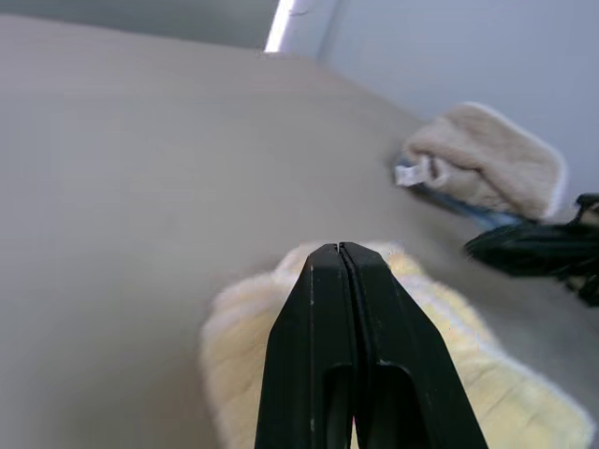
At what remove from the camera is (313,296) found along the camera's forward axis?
0.224 ft

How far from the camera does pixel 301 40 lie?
0.829 m

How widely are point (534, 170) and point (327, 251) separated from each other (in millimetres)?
336

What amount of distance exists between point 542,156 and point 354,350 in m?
0.370

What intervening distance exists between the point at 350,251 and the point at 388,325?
0.025 m

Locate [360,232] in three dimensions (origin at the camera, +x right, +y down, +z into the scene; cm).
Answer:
(4.8, 0.5, 29.1)

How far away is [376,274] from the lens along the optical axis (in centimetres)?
7.4

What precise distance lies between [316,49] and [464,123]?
58.8 cm

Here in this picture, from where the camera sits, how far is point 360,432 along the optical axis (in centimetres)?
6.4

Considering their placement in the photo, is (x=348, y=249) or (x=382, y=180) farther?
(x=382, y=180)

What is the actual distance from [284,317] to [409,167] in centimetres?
32.4

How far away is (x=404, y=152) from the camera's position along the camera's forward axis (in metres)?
0.369

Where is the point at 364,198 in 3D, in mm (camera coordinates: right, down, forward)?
(59, -26, 341)

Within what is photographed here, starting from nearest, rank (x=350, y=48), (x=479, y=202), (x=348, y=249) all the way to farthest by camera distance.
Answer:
1. (x=348, y=249)
2. (x=479, y=202)
3. (x=350, y=48)

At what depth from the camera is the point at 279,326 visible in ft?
0.213

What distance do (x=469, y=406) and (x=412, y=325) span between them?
0.048ft

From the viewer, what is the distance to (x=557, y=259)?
21.3cm

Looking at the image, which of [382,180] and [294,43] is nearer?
[382,180]

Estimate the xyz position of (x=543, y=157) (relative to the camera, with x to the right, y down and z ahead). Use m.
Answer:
(0.229, -0.065, 0.344)

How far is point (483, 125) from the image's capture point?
0.353 m

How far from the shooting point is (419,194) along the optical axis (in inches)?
15.37

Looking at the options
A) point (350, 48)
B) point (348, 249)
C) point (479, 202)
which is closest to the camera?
point (348, 249)
